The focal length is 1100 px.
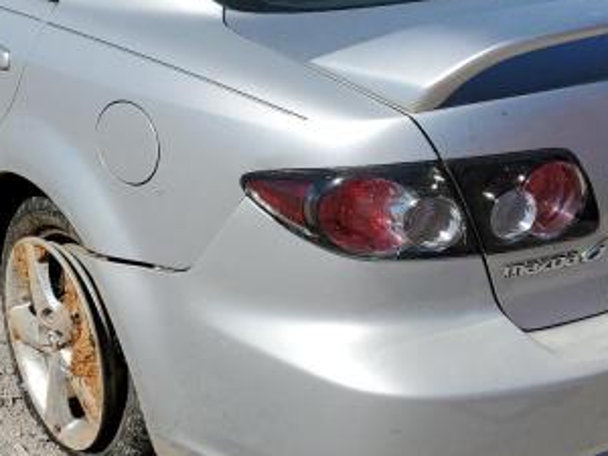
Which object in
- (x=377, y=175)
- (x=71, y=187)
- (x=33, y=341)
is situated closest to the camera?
(x=377, y=175)

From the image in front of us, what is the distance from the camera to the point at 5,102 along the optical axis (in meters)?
2.63

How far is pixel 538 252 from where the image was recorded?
2.03 m

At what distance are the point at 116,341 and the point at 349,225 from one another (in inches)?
29.1

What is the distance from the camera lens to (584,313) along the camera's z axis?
2.13 meters

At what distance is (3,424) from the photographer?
2.94 metres

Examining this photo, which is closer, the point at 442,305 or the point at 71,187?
the point at 442,305

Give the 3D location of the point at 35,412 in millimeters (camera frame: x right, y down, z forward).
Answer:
(-704, 483, 2883)

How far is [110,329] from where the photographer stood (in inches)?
95.9

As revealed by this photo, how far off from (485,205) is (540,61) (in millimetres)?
313

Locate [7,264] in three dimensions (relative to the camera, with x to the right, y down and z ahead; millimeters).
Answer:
(-769, 94, 2829)

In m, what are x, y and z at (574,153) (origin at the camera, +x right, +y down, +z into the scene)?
(0.49, -0.14, 2.01)

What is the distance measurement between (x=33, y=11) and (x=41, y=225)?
1.69 ft

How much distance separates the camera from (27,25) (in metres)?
2.59

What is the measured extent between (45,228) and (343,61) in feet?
3.17

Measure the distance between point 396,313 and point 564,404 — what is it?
36 centimetres

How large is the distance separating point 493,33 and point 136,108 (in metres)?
0.74

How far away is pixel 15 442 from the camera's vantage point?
2.87 meters

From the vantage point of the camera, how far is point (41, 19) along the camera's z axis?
2557 millimetres

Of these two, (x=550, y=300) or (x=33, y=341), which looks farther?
(x=33, y=341)

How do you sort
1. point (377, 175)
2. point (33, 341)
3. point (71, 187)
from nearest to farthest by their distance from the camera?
1. point (377, 175)
2. point (71, 187)
3. point (33, 341)

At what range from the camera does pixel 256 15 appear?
7.61ft
